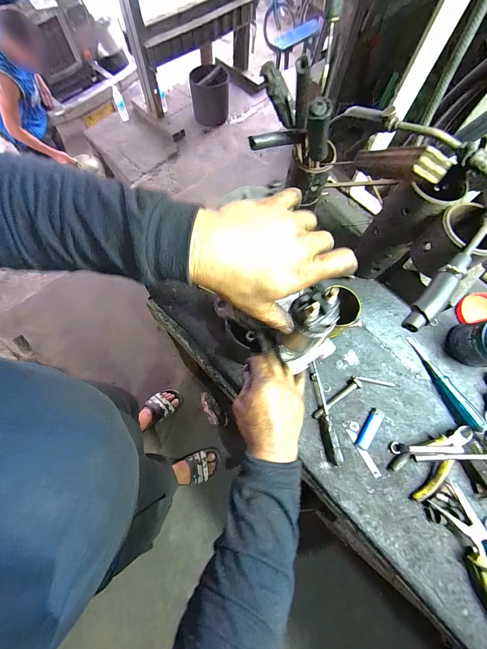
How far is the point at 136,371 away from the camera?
4.017 feet

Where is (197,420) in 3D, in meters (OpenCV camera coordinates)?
(-0.208, 0.435, 1.208)

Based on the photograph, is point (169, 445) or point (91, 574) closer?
point (91, 574)

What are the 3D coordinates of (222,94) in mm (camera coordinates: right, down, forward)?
(-147, -1593, 1849)

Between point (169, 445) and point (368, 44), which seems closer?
point (169, 445)

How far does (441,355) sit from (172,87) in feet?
7.999

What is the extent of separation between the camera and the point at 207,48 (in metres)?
1.761

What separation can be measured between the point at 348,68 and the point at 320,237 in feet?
6.193

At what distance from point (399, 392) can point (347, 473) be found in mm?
182

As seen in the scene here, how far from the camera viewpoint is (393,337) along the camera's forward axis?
0.552 meters

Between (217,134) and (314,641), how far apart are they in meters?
2.821

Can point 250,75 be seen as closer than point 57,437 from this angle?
No

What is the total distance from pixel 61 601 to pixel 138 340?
3.641 ft

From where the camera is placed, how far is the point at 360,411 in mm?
511

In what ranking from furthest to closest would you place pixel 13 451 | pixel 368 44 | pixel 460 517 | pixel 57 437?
pixel 368 44, pixel 460 517, pixel 57 437, pixel 13 451

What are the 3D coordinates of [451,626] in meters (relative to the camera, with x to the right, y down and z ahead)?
(0.310, 0.451, 0.398)

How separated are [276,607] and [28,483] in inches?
9.75

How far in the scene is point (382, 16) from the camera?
1267 mm

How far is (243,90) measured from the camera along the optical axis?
2.007 m

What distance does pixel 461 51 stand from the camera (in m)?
0.384

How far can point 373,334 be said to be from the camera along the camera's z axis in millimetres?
555

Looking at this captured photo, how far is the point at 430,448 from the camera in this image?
18.13 inches

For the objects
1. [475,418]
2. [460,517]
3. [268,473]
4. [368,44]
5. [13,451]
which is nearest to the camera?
[13,451]
